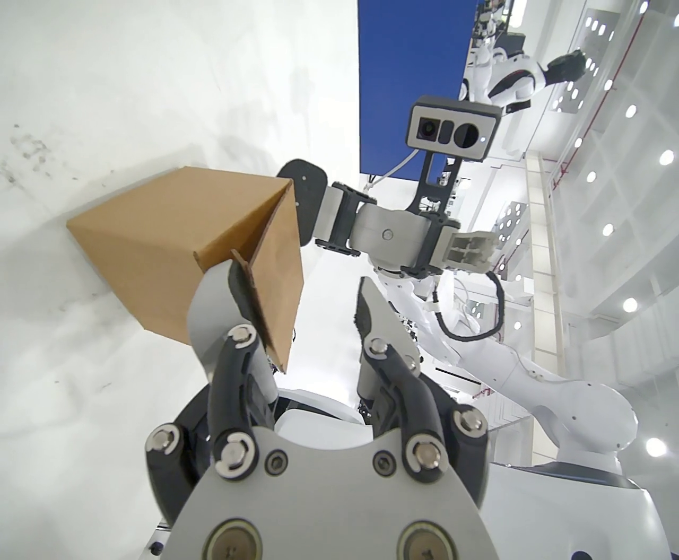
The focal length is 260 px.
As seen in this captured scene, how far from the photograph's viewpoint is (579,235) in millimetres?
5544

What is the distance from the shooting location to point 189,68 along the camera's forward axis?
15.1 centimetres

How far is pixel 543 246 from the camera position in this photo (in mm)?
6121

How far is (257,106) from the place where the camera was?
21.1cm

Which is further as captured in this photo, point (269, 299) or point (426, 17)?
point (426, 17)

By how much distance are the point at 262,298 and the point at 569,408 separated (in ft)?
1.849

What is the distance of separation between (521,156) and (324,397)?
871.0cm

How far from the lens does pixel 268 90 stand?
21.7cm

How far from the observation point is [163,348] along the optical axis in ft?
0.632

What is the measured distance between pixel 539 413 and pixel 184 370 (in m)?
0.587

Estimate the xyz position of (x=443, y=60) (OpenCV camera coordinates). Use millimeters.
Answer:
(329, -665, 702)

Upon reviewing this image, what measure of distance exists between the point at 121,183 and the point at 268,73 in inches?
6.28

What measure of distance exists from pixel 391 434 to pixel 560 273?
8.218m

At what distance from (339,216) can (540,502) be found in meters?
0.458

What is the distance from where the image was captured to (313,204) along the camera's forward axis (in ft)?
0.587

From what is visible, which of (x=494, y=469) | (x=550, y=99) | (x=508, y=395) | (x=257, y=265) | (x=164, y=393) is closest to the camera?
(x=257, y=265)

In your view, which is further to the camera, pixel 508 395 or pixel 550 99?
pixel 550 99

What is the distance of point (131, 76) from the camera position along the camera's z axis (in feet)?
0.408

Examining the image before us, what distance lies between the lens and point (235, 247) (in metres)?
0.113

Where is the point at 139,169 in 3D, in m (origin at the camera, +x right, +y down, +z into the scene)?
(-0.113, -0.069, 0.144)

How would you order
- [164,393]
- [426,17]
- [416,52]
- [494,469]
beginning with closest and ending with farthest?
[164,393] → [494,469] → [426,17] → [416,52]

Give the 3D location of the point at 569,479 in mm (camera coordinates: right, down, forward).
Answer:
(348, 280, 331)

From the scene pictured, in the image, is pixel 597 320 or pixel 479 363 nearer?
pixel 479 363
